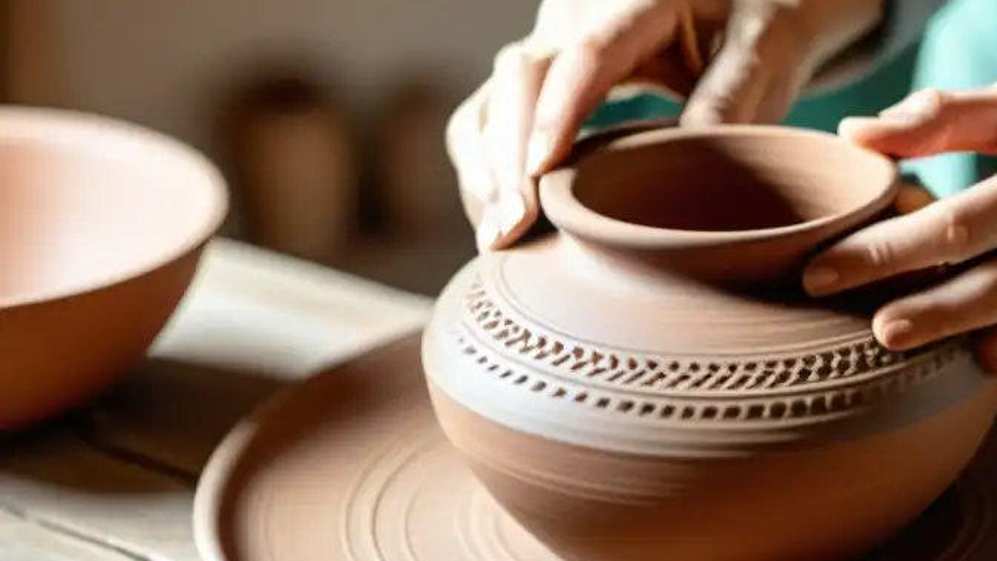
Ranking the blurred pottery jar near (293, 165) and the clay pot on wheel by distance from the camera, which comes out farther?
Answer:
blurred pottery jar
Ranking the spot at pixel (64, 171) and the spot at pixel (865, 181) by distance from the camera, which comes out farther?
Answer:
spot at pixel (64, 171)
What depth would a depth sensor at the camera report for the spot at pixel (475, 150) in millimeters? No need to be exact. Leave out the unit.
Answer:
1119
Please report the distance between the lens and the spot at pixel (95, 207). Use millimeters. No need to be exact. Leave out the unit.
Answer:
1230
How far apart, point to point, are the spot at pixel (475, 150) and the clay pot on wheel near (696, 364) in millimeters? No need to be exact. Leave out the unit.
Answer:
161
